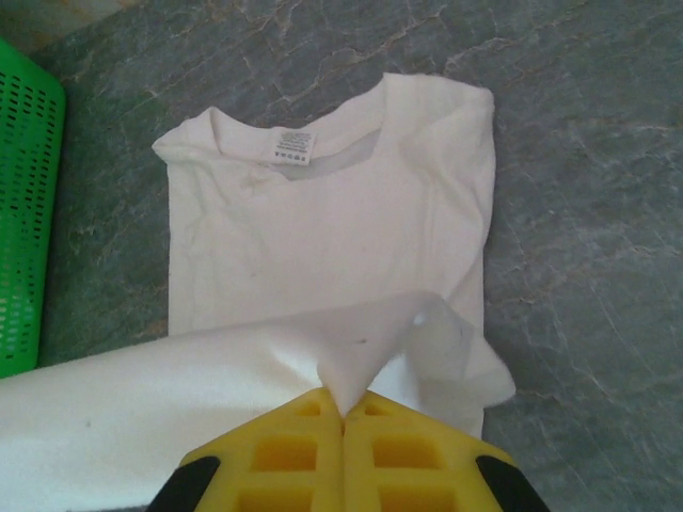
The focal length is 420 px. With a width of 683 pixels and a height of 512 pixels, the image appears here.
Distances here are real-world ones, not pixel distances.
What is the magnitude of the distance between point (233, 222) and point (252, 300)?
0.062m

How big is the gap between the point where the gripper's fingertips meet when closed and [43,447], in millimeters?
132

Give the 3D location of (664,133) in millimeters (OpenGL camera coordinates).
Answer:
(164, 61, -213)

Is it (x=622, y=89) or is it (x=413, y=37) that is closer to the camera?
(x=622, y=89)

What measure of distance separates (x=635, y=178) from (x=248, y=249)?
24.4 centimetres

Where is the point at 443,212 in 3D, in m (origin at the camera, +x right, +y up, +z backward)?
(0.059, 0.024, -0.253)

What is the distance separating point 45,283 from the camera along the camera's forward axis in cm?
39.4

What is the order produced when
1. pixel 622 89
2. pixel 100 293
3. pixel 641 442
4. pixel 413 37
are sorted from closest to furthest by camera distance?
pixel 641 442 < pixel 622 89 < pixel 413 37 < pixel 100 293

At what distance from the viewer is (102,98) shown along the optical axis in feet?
1.302

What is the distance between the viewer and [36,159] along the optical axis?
378 millimetres

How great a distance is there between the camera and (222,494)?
0.055m

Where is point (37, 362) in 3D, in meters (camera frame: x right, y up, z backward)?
(-0.288, -0.103, -0.386)

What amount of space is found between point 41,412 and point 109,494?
0.040 metres

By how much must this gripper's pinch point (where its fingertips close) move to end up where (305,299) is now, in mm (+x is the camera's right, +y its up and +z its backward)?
(-28, 4, -190)

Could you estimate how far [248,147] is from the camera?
0.319 m

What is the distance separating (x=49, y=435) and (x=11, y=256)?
0.279 m

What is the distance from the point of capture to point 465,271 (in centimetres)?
24.2

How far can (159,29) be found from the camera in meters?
0.378

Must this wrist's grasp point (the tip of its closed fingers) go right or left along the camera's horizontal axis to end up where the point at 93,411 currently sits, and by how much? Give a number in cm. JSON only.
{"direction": "left", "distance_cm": 9.2}

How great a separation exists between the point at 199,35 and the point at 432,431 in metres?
0.385

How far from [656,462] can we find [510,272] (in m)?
0.111

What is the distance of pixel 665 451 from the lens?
0.197 meters

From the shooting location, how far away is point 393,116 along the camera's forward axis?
272 mm

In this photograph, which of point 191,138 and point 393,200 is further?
point 191,138

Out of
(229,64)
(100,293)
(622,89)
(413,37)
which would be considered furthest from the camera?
(100,293)

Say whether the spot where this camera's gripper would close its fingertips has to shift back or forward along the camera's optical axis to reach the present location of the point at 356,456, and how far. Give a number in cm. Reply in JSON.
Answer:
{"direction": "back", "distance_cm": 3.0}
